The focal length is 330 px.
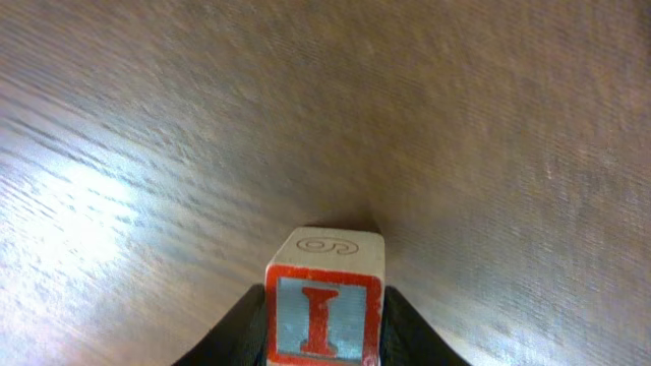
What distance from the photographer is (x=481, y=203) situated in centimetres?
10.0

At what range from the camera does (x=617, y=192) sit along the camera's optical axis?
93 millimetres

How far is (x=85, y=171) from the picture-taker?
125mm

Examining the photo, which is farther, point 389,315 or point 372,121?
point 372,121

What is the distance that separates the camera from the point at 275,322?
0.084 metres

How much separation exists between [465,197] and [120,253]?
128 mm

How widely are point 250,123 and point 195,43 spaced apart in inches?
1.26

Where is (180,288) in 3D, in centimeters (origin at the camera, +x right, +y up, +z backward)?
(-5.4, -4.1, -12.6)

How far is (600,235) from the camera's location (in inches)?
3.76

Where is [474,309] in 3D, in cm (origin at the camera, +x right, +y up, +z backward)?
(4.9, -4.1, -10.6)

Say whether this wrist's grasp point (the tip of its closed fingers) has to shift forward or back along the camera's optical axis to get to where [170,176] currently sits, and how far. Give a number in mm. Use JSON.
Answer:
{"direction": "forward", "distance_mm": 24}

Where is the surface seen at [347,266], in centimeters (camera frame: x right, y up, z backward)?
(0.6, -2.1, -8.3)

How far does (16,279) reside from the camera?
141 mm

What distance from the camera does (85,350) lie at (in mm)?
140

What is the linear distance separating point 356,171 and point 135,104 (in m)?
0.081

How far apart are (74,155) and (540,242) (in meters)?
0.165

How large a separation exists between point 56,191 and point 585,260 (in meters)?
0.187

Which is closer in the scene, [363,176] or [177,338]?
[363,176]

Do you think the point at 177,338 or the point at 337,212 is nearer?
the point at 337,212

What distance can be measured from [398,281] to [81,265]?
12.5 cm

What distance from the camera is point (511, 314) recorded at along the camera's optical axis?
0.342ft

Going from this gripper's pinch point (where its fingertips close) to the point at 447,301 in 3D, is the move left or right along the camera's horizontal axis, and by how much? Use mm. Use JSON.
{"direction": "right", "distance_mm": 41}

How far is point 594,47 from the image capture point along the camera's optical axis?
0.288 feet

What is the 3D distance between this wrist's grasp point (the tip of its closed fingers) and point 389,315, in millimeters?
23

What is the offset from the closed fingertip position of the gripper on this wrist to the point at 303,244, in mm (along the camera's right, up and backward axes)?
(-5, 16, -2)

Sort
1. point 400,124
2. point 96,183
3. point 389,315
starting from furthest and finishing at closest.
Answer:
point 96,183 → point 400,124 → point 389,315

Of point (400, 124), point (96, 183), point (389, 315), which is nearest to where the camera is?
point (389, 315)
